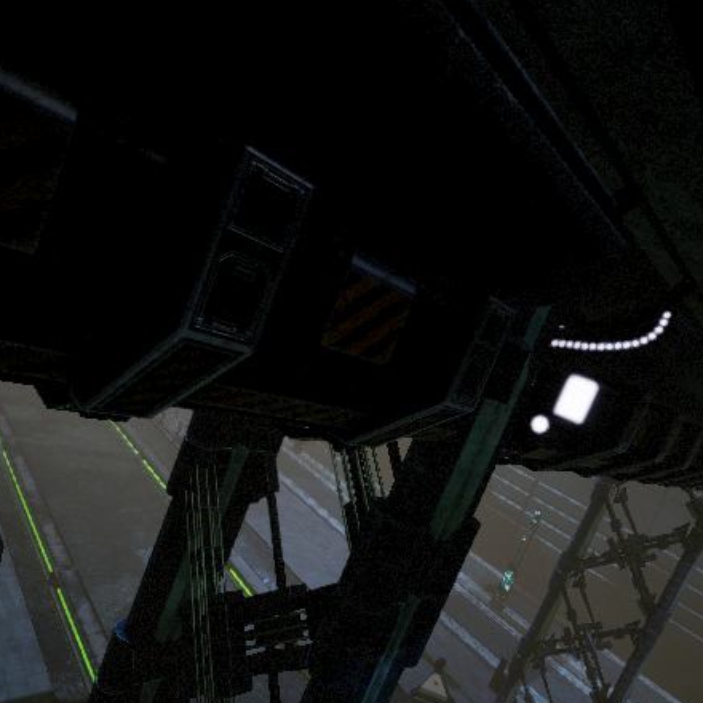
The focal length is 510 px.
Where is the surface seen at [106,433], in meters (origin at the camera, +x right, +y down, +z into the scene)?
(-14.59, 4.97, 30.00)

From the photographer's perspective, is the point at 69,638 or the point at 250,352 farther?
the point at 69,638

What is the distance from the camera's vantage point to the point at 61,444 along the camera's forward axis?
26.4m

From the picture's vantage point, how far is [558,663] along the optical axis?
2208 centimetres

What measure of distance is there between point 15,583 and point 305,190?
1772 cm

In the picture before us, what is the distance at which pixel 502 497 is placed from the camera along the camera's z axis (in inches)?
1210

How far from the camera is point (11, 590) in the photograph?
14159 millimetres

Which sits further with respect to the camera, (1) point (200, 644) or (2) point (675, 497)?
(2) point (675, 497)

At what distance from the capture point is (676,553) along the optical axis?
24.7 meters

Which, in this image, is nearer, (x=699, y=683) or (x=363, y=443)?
(x=363, y=443)

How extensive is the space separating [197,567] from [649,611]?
45.2 ft

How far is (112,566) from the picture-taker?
18552 mm

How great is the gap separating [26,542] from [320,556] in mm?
11799

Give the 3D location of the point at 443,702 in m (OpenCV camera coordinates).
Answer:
(3.03, 11.64, 16.33)

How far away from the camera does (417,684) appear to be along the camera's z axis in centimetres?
1637

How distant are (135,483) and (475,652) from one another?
17.8m

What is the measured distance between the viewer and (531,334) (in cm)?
369

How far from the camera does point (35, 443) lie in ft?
83.7

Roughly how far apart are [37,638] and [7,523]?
20.7 feet

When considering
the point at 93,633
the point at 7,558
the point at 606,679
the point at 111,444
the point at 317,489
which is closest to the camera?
the point at 93,633

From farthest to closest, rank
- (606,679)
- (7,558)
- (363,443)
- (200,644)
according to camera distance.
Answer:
(606,679)
(7,558)
(200,644)
(363,443)

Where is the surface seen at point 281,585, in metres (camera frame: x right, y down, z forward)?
(-0.73, 2.46, 5.20)

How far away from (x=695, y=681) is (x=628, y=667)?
14.2 meters
